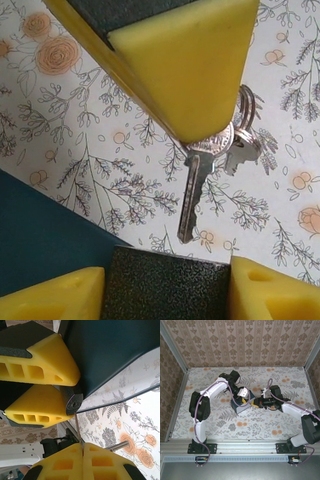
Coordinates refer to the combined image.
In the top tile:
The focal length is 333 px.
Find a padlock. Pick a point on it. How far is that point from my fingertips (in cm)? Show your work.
Where the fingertips would meet: pixel (161, 279), depth ≈ 9.4 cm
Padlock: pixel (163, 298), depth ≈ 8.3 cm
Forward = object depth - fingertip depth = 8.3 - 9.4 = -1.1 cm
Right of the fingertips ≈ 0.0 cm
Down from the fingertips ≈ 0.1 cm
Distance = √(forward² + right² + down²) = √((-1.1)² + 0.0² + 0.1²) = 1.1 cm
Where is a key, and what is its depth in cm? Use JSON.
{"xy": [190, 200], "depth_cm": 9.6}
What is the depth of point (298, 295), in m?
0.071
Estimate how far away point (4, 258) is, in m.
0.103
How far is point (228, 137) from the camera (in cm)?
9.3
